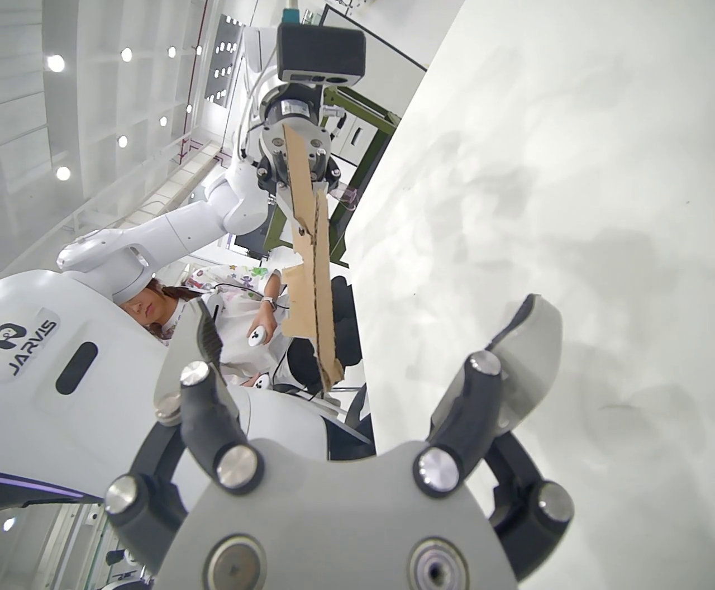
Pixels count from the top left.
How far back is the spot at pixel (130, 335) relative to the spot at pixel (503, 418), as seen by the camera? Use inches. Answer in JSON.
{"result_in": 12}
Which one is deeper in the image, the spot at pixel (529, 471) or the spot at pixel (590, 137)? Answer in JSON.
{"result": "spot at pixel (590, 137)"}
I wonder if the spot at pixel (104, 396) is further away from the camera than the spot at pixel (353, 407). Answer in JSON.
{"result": false}
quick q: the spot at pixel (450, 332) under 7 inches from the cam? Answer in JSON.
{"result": false}
